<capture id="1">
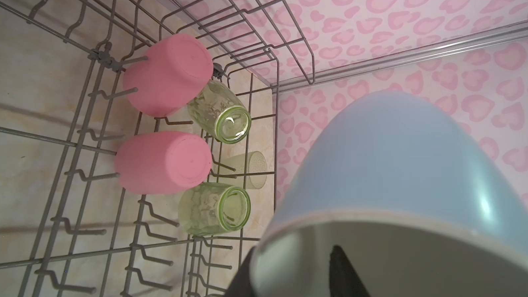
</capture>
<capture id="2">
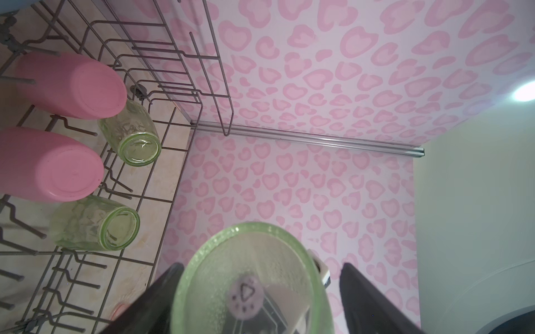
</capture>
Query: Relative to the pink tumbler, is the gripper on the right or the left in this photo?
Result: Right
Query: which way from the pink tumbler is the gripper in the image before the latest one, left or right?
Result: Right
